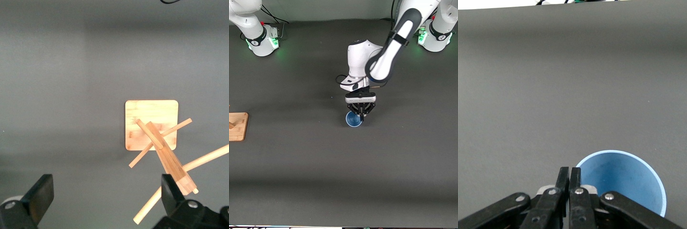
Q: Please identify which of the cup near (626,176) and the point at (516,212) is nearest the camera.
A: the point at (516,212)
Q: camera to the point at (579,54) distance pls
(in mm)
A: 394 mm
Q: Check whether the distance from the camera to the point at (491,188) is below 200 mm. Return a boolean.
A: false
